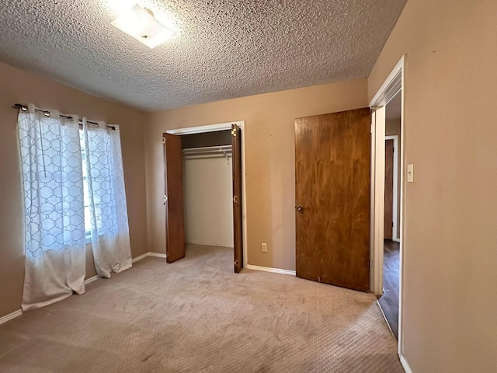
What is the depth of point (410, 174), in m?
1.388
